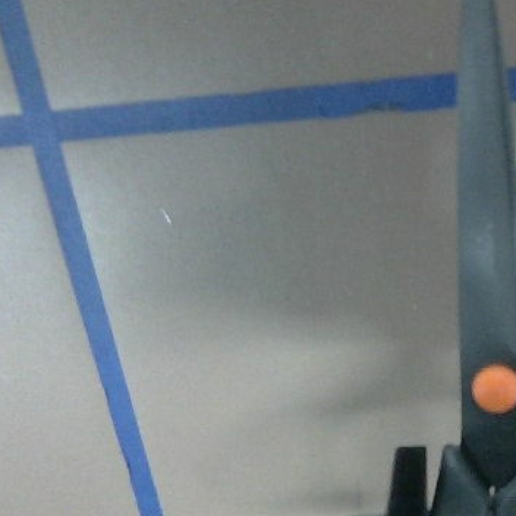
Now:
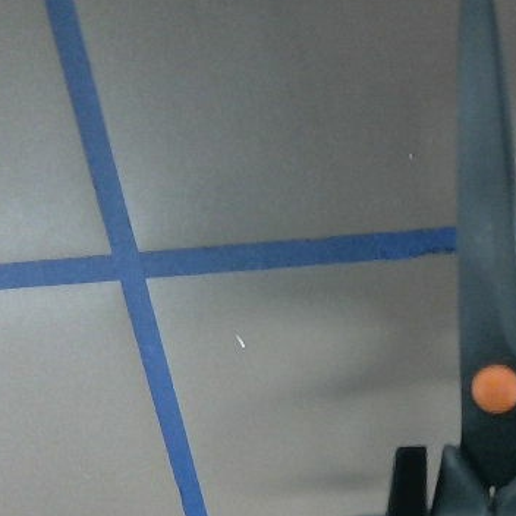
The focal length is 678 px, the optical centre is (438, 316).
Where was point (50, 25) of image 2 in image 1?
out of view
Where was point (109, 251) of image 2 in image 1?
[18, 109]
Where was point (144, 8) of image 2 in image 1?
out of view
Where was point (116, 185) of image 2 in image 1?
[24, 30]
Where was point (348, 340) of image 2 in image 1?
[284, 211]
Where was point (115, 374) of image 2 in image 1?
[28, 253]
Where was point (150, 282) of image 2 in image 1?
[65, 148]
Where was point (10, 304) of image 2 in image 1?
out of view
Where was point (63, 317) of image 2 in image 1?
out of view
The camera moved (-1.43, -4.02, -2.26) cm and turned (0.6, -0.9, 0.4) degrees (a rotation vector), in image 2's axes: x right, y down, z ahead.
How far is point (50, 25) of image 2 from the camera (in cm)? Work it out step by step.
In image 1: out of view, so can't triangulate
Depth by eye ≈ 22.2 cm
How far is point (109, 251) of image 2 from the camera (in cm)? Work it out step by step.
In image 1: (18, 109)
Lens distortion: small
With the camera's turn undone = (18, 109) rotated by (-0.6, 0.9, -0.4) degrees = (32, 122)
Shift in y = 122 - 251 = -129 px
Pixels from centre = 122 - 316 = -194 px
Depth = (focal length * move down - pixels from centre * move ahead) / shift = (678 * (-4.02) - (-194) * (-2.26)) / (-129) = (-2725.56 - 438.44) / (-129) = -3164 / (-129) = 24.5 cm
